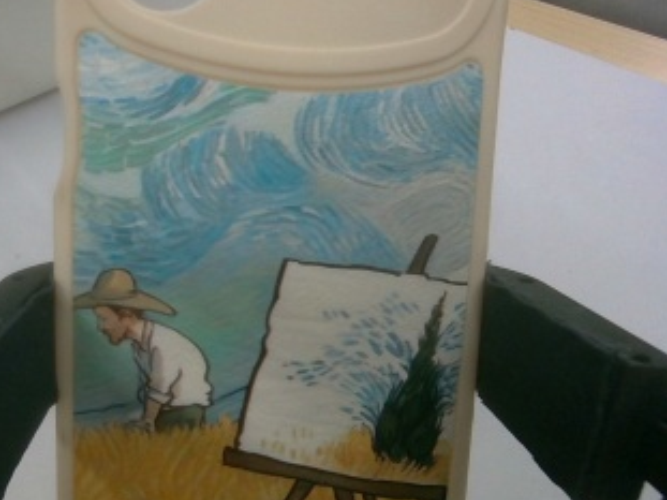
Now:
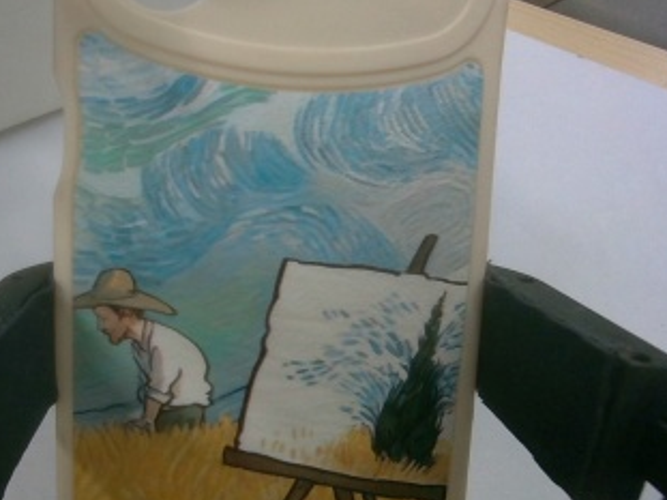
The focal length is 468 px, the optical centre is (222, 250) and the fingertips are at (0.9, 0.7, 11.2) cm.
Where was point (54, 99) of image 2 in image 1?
[16, 95]
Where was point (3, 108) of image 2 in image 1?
out of view
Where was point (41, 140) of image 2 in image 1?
[1, 137]
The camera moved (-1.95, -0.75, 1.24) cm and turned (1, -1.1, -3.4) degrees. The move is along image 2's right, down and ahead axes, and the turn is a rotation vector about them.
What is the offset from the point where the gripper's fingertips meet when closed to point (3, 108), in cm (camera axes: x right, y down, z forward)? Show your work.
Same point in image 1: out of view, so can't triangulate
Depth by eye ≈ 28.6 cm
Right of the camera ≈ -13.5 cm
Down from the camera ≈ -8.8 cm
From the fingertips = (right, down, depth) - fingertips = (-13.5, -8.8, 28.6) - (0.9, 0.7, 11.2) = (-14.4, -9.5, 17.4) cm
Between the fingers? no
